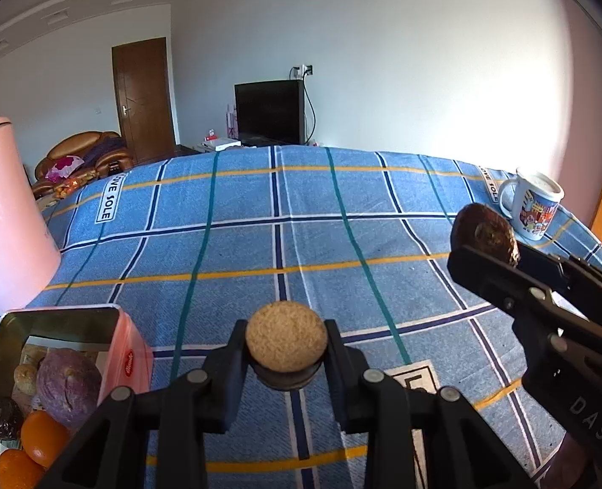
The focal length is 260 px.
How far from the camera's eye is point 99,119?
2593mm

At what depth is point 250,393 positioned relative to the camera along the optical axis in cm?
13.3

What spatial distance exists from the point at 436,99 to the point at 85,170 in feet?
10.699

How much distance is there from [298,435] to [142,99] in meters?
4.442

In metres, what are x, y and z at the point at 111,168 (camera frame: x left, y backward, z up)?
(2.155, -2.311, 0.932)

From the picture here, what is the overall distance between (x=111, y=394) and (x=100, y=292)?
0.190 m

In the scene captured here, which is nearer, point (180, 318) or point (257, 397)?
point (257, 397)

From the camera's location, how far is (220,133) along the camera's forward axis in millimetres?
2587

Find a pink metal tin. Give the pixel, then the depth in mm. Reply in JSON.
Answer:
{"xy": [124, 353], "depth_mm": 109}

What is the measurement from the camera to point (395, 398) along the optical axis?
0.210ft

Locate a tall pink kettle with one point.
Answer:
(1,222)

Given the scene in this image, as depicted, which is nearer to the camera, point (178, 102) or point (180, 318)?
point (180, 318)

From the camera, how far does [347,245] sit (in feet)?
0.858

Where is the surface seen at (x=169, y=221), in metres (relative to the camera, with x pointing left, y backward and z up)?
(0.156, -0.279, 0.030)

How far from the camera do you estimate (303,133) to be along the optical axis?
147.6cm

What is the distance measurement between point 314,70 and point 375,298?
5.402 feet

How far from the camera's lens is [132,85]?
274.6cm

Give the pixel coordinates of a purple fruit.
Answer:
(69, 387)

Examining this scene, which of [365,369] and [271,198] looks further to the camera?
[271,198]

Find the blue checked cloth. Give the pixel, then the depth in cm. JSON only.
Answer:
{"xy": [251, 235], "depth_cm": 27.0}

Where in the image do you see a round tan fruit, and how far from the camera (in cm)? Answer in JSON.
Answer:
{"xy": [287, 341], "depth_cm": 9.4}

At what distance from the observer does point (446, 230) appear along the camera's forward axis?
0.978 feet
